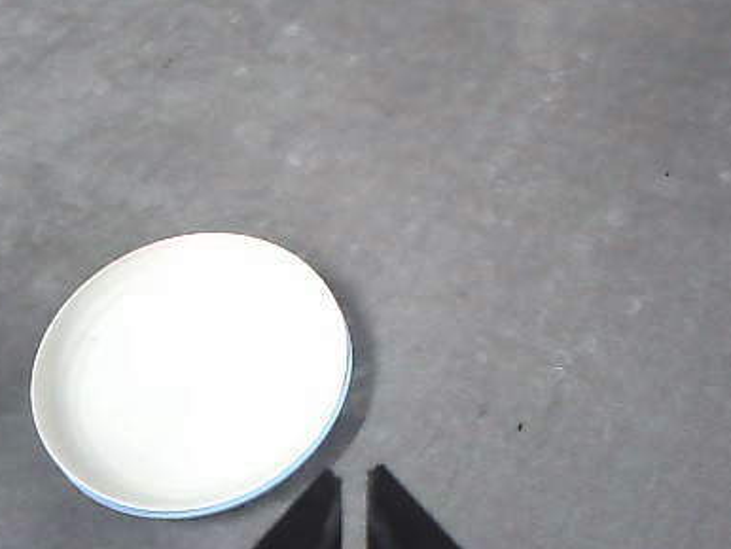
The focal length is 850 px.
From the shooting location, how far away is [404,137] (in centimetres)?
68.4

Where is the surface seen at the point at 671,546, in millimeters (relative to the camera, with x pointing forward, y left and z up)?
(455, -162, -145)

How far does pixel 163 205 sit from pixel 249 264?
0.402 feet

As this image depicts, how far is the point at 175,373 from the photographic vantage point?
55.5cm

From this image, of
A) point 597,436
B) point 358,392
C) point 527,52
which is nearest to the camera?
point 597,436

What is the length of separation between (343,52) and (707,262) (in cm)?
36.6

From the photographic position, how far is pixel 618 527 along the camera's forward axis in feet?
1.528

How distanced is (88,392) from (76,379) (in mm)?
14

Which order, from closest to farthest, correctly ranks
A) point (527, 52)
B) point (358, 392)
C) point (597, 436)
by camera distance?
point (597, 436)
point (358, 392)
point (527, 52)

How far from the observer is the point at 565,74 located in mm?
705

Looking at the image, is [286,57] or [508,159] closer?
[508,159]

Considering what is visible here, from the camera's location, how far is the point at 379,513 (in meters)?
0.105

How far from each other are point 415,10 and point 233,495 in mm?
489

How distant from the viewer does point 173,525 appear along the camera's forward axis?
50.2 cm

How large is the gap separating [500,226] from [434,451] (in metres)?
0.184

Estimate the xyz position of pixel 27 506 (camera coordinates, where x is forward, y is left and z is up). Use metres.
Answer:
(0.521, 0.208, -0.143)

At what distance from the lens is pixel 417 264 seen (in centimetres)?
60.1

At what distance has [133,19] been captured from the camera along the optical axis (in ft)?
2.745

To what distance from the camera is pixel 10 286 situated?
63.7 centimetres

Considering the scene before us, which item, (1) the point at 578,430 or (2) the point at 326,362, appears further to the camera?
(2) the point at 326,362

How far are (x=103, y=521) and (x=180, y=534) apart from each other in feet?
0.166

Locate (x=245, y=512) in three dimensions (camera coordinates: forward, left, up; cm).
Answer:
(50.1, 7.1, -14.1)
